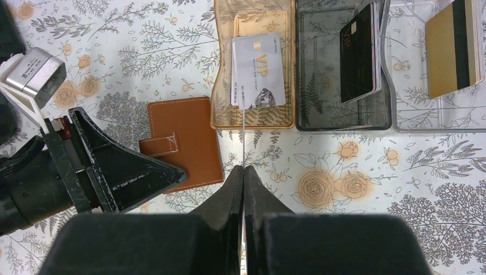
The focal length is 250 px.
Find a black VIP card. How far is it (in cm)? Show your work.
Pixel: (356, 32)
Edges: (356, 16), (358, 97)
Apparent span = sqrt((358 - 356)^2 + (97 - 16)^2) = 81 px
True span ≈ 8.4 cm
Distance = focal length * true span / apparent span = 250 * 8.4 / 81 = 25.9 cm
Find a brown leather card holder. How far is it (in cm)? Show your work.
Pixel: (181, 144)
Edges: (171, 100), (186, 188)
Apparent span = sqrt((186 - 171)^2 + (188 - 100)^2) = 89 px
True span ≈ 10.1 cm
Distance = focal length * true span / apparent span = 250 * 10.1 / 89 = 28.4 cm
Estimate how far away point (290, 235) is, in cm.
3.2
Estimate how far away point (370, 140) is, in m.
0.27
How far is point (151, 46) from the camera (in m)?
0.33
